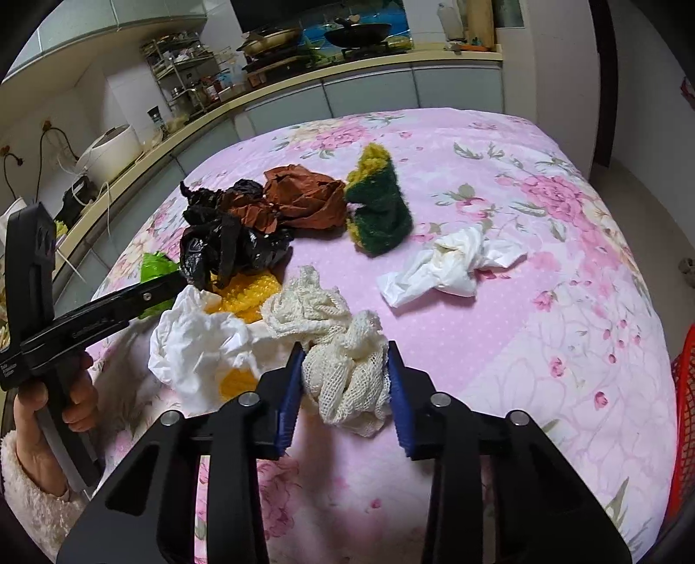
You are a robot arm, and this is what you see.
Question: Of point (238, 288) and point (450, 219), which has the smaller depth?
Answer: point (238, 288)

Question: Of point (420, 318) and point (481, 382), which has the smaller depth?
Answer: point (481, 382)

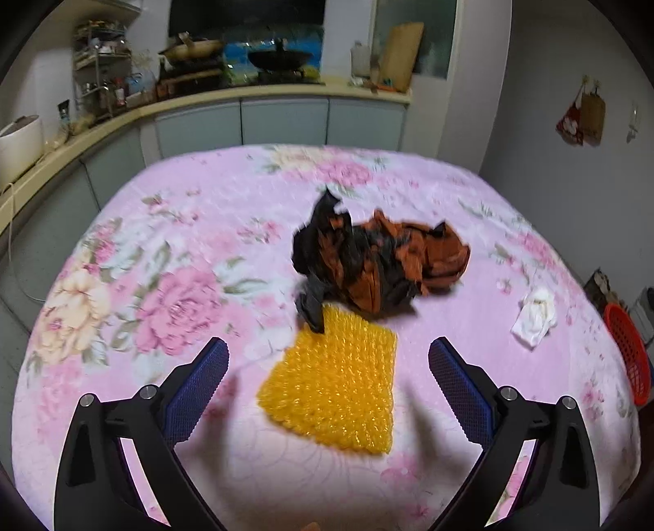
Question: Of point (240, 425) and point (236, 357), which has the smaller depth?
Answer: point (240, 425)

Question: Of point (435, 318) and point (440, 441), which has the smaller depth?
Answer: point (440, 441)

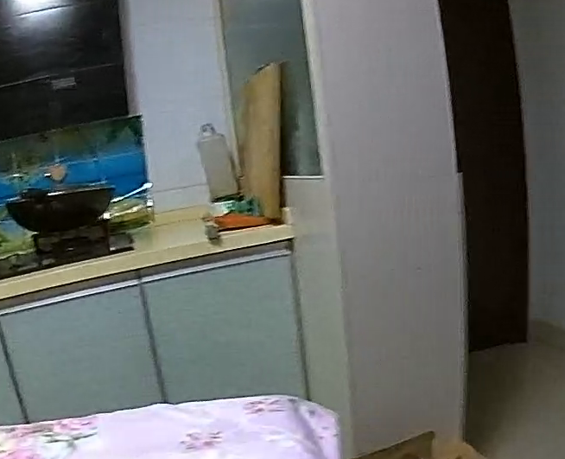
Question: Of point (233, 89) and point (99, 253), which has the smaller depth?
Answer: point (99, 253)

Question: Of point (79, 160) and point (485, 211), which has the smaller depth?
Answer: point (79, 160)

